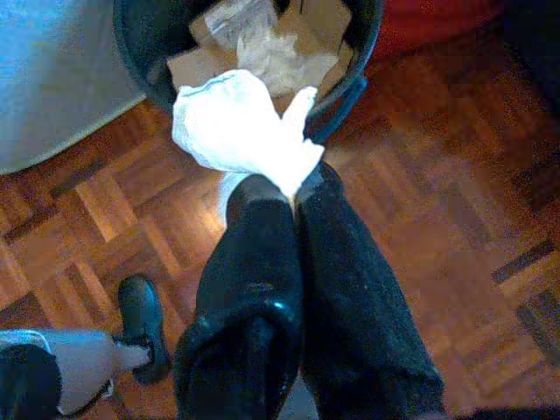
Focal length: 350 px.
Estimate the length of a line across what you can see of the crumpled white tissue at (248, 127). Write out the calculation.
Actual size: about 2.6 cm
Opposite edges: (232, 172), (264, 84)
Size in the image = sqrt((264 - 232)^2 + (172 - 84)^2) = 94 px
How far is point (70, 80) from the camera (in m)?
0.49
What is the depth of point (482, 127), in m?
0.67
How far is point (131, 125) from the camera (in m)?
0.68
